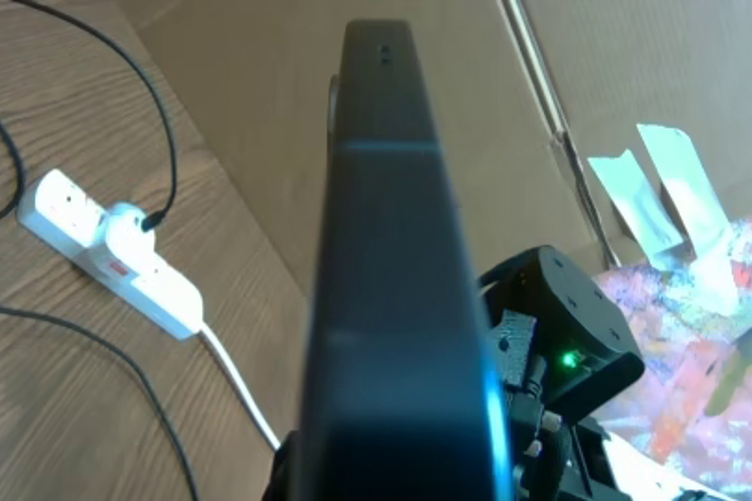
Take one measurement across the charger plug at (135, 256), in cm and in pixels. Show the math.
Real span ≈ 19.5 cm
Opposite edges: (36, 184), (201, 305)
Span in the image = √((201 - 36)² + (305 - 184)²) = 205 px
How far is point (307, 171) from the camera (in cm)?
85.3
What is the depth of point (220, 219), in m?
0.802
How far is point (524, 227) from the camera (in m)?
0.857
